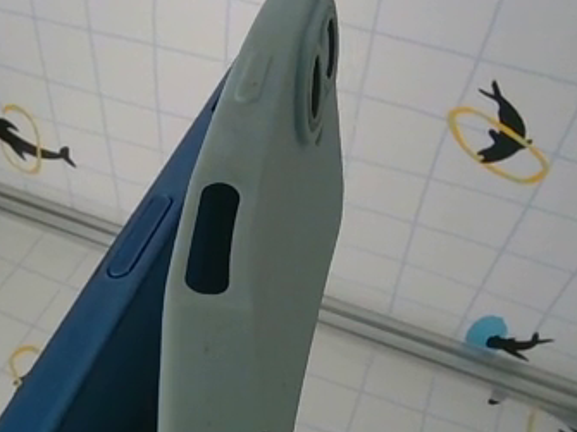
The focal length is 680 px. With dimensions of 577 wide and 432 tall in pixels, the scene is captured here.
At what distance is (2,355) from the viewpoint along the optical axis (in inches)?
33.15

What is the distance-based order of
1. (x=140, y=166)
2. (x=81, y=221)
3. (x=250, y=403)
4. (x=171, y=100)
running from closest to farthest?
(x=250, y=403)
(x=171, y=100)
(x=140, y=166)
(x=81, y=221)

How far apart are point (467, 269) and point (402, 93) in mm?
242

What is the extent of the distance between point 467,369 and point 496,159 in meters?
0.32

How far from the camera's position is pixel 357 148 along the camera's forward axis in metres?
0.72

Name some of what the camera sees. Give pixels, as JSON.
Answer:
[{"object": "case", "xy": [262, 279]}]

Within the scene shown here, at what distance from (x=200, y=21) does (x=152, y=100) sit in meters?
0.13

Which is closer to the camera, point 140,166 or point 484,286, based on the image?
point 484,286

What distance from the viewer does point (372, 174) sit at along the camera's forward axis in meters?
0.73

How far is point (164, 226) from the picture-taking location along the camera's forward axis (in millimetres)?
115

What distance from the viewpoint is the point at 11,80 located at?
2.690 ft

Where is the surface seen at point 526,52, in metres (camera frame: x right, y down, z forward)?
(0.193, -0.134, 0.583)

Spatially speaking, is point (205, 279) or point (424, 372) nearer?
point (205, 279)

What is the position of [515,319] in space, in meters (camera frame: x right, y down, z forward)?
(0.262, 0.121, 0.819)

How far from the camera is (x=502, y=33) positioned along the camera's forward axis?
1.893 feet

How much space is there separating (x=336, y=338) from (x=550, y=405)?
268 mm

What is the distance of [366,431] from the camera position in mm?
826

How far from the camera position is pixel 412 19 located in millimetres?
594
